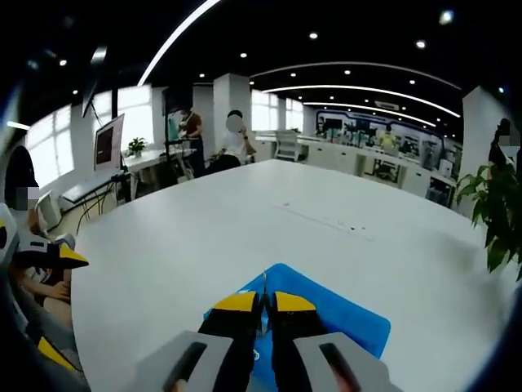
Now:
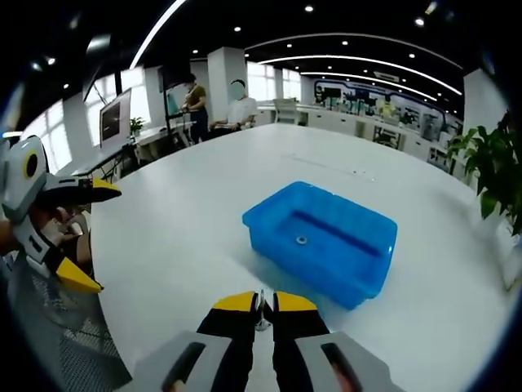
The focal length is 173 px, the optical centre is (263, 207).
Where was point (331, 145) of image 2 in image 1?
[330, 190]
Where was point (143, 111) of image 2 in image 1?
[146, 131]
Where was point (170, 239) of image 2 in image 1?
[147, 303]
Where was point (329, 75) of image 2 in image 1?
[331, 105]
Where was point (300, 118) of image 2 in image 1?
[301, 150]
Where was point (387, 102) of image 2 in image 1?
[387, 132]
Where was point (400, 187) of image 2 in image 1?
[400, 242]
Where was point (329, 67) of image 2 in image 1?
[332, 97]
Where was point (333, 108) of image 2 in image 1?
[334, 139]
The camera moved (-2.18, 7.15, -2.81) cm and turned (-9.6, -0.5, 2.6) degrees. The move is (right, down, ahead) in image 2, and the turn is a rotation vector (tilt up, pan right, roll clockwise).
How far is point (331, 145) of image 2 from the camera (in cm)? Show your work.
In image 1: (330, 190)
Lens distortion: too large to triangulate
Depth by eye ≈ 62.6 cm
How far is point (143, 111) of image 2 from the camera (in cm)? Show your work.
In image 1: (146, 131)
Lens distortion: too large to triangulate
Depth by eye ≈ 282.4 cm
